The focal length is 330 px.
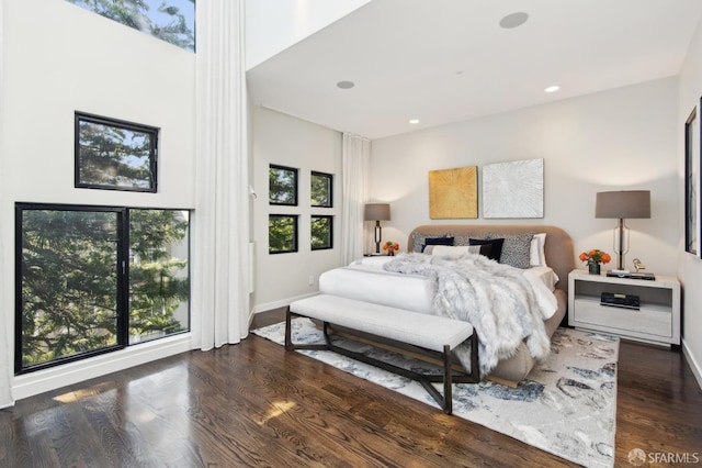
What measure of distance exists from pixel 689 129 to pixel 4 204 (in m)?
5.36

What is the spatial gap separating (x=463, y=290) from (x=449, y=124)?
3.46 metres

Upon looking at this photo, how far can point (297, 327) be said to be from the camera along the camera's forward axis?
3.86m

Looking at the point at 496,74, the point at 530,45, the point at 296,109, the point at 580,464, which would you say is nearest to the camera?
the point at 580,464

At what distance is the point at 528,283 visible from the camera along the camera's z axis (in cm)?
300

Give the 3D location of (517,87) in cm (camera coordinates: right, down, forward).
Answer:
(191, -168, 385)

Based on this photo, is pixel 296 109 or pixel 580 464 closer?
pixel 580 464

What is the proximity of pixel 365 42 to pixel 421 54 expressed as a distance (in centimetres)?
57

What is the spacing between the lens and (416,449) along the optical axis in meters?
1.77

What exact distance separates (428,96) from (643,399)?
3524 mm

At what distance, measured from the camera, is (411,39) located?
2859 millimetres

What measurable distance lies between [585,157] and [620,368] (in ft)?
8.27

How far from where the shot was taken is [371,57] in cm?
317

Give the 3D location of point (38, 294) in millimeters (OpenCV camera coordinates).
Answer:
(-2297, 448, 2463)

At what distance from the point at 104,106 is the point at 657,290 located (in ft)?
18.7

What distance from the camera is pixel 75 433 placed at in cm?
194

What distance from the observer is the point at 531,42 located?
2.90 meters

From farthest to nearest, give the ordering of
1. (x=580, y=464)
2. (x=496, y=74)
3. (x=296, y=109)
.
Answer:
(x=296, y=109), (x=496, y=74), (x=580, y=464)

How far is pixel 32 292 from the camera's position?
2.43 m

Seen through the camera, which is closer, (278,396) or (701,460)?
(701,460)

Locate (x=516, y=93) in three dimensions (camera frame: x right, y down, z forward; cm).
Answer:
(199, -169, 404)

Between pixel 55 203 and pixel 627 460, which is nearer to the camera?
pixel 627 460

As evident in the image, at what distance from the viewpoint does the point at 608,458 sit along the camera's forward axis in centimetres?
167
